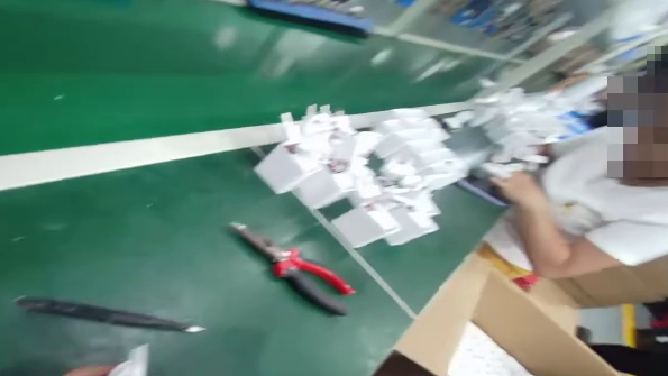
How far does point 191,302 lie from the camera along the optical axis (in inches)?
10.35

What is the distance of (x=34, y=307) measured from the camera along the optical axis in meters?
0.18

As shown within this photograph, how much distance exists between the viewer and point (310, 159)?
445 millimetres

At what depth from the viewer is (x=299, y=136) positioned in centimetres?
41.5

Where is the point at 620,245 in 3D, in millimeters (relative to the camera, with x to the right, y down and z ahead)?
(548, 161, 824)

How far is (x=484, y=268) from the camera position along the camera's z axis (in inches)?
32.05

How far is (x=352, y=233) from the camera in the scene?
1.533 feet

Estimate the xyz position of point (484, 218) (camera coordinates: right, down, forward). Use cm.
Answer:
(28.4, 8.6, 76.8)

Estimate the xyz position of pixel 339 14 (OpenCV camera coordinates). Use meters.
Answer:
(-0.003, -0.614, 1.087)

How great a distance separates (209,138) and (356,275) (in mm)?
279

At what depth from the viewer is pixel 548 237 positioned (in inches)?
34.27

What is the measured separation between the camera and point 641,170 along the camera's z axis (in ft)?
2.68

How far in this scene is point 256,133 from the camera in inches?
19.10

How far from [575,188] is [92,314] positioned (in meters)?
0.99
